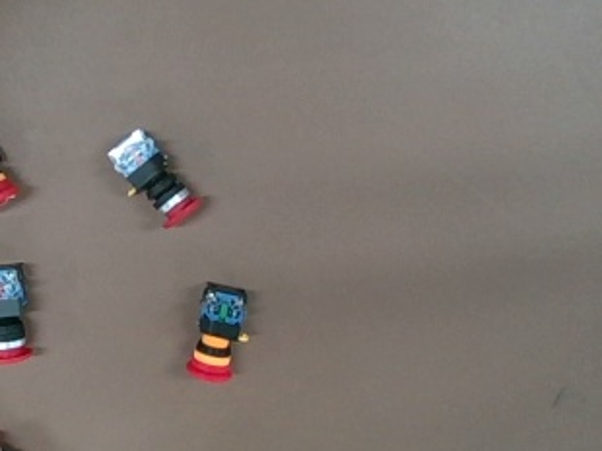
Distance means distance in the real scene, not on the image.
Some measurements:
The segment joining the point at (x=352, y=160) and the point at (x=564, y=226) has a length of 18.9 centimeters.
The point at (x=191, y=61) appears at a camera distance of 59.5 centimeters.
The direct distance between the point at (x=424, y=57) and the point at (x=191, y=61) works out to 18.8 centimeters.
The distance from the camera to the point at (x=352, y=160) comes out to 62.8 centimeters.
